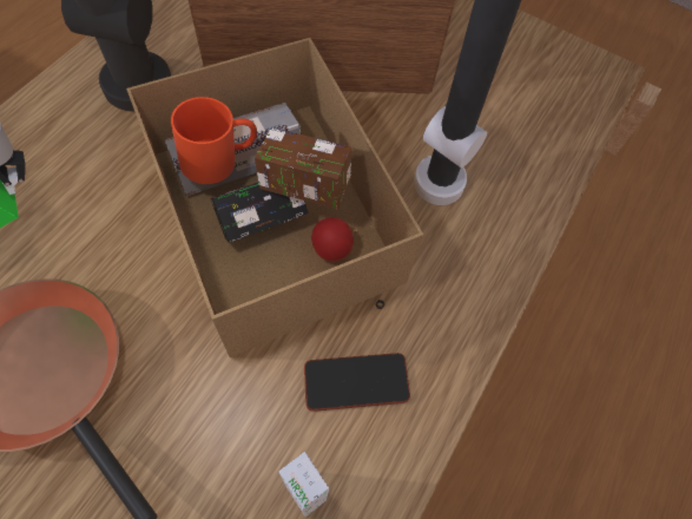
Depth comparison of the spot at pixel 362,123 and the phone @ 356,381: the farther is the spot at pixel 362,123.
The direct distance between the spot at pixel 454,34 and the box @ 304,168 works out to 58.4 centimetres.
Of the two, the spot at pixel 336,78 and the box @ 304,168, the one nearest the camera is the box @ 304,168.
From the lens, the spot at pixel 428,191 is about 99.7 centimetres away.
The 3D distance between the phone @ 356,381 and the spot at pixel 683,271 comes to 126.4 centimetres.
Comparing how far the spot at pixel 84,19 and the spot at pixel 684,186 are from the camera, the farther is the spot at pixel 684,186.
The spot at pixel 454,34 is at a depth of 120.5 centimetres.
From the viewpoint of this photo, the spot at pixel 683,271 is 167.8 centimetres away.
